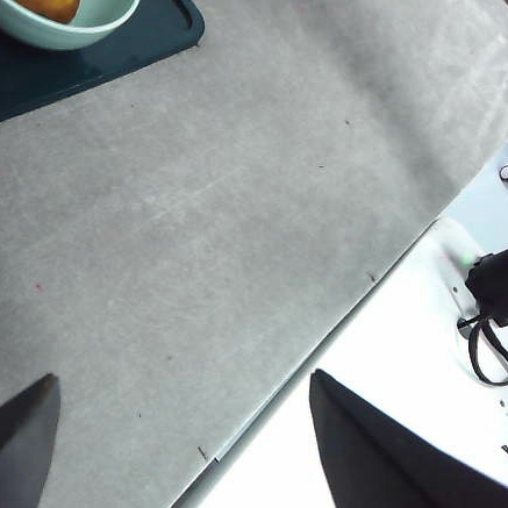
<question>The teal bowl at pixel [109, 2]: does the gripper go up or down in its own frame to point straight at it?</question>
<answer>Up.</answer>
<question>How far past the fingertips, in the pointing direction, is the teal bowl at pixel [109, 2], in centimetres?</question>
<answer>30.3 centimetres.</answer>
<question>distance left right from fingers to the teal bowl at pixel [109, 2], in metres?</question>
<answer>0.054 metres to the left.</answer>
